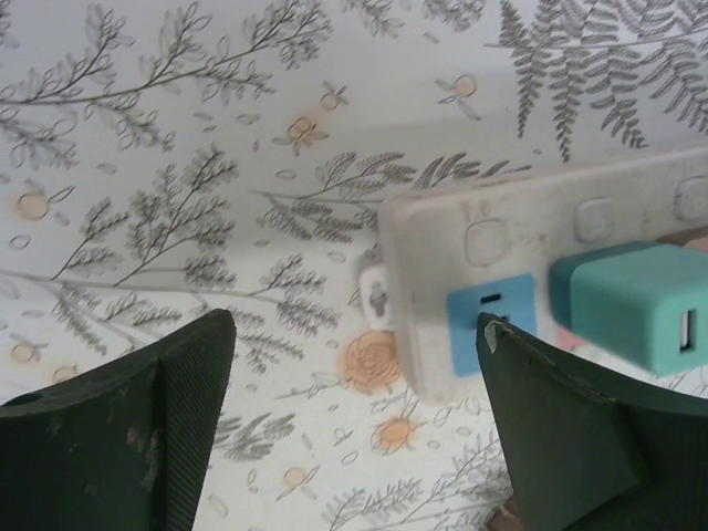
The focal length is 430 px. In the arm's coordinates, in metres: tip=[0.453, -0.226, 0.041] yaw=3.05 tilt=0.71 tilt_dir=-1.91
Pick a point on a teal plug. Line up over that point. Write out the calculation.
Teal plug: pixel (631, 304)
Going straight down, the gripper lands at: (339, 300)
Error right in the picture ≈ 0.070 m
Error up in the picture ≈ 0.013 m
Picture right, in the arm's axes = (cos(yaw), sin(yaw)) = (cos(3.05), sin(3.05)) = (-0.996, 0.091)
Picture up, in the arm's axes = (-sin(yaw), cos(yaw)) = (-0.091, -0.996)
Move = error right × picture right + error up × picture up = 0.070 × (-0.996, 0.091) + 0.013 × (-0.091, -0.996) = (-0.071, -0.007) m
Goal = tip + move = (0.453, -0.226) + (-0.071, -0.007) = (0.382, -0.233) m
Length of the move = √((-0.071)² + (-0.007)²) = 0.071 m
Lined up before the move (within 0.02 m)? 0.071 ≥ 0.02, so no
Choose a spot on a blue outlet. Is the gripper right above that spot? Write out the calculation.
Blue outlet: pixel (466, 314)
Going straight down, the gripper lands at: (339, 300)
Error right in the picture ≈ 0.040 m
Error up in the picture ≈ 0.001 m
Picture right, in the arm's axes = (cos(yaw), sin(yaw)) = (cos(3.05), sin(3.05)) = (-0.996, 0.091)
Picture up, in the arm's axes = (-sin(yaw), cos(yaw)) = (-0.091, -0.996)
Move = error right × picture right + error up × picture up = 0.040 × (-0.996, 0.091) + 0.001 × (-0.091, -0.996) = (-0.040, 0.003) m
Goal = tip + move = (0.453, -0.226) + (-0.040, 0.003) = (0.413, -0.223) m
Length of the move = √((-0.040)² + 0.003²) = 0.040 m
Lined up (within 0.02 m)? 0.040 ≥ 0.02, so no
